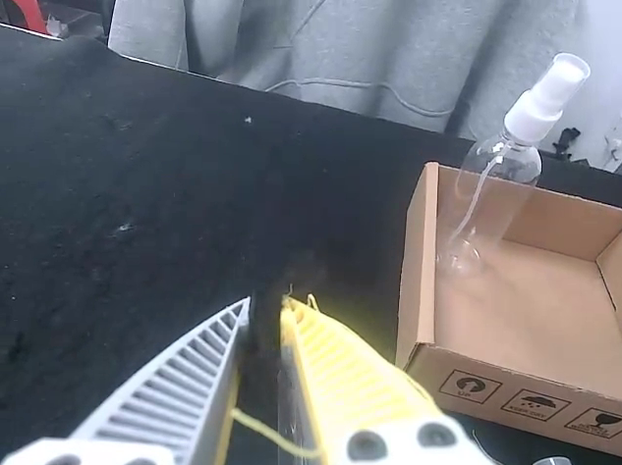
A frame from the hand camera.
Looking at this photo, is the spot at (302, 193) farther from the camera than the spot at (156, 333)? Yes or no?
yes
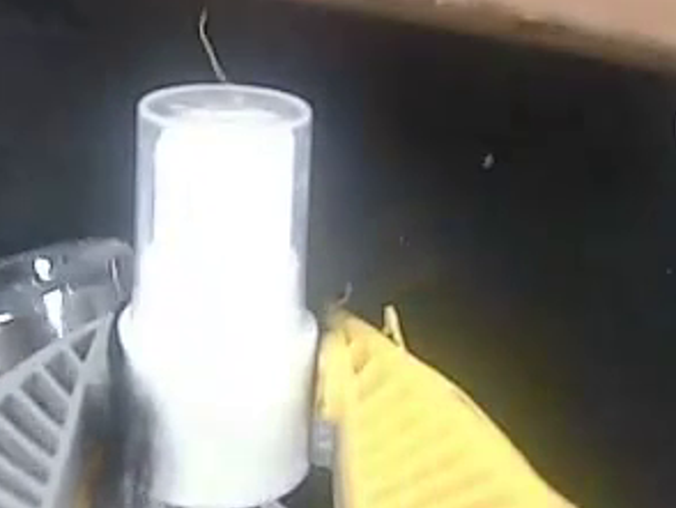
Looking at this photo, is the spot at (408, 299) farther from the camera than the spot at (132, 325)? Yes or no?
yes
